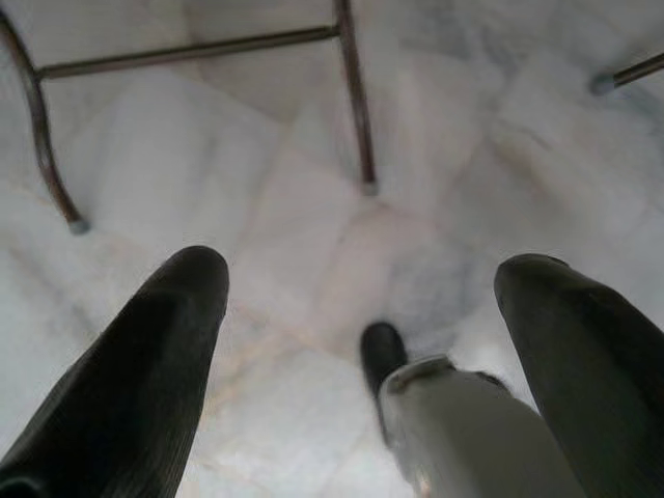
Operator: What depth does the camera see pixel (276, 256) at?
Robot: Pixel (276, 256) sits about 656 mm away.
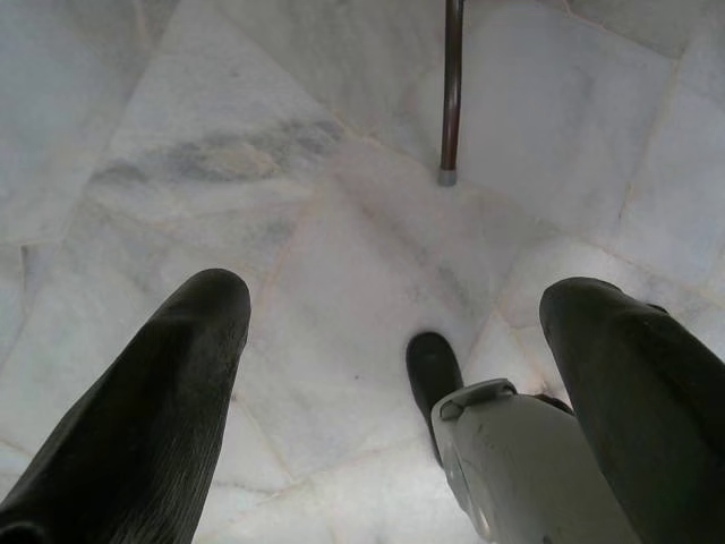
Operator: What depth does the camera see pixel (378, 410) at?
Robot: Pixel (378, 410) sits about 628 mm away.
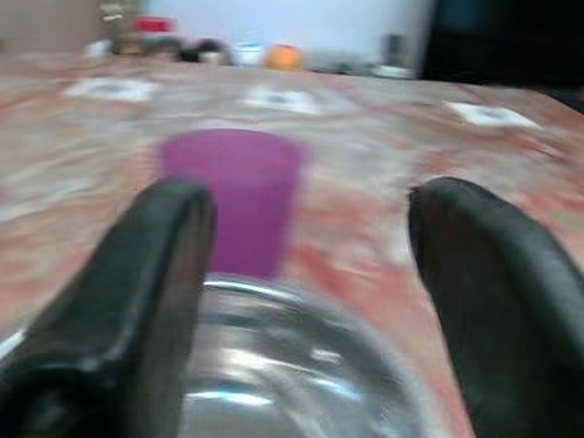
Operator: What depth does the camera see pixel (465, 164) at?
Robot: Pixel (465, 164) sits about 524 mm away.
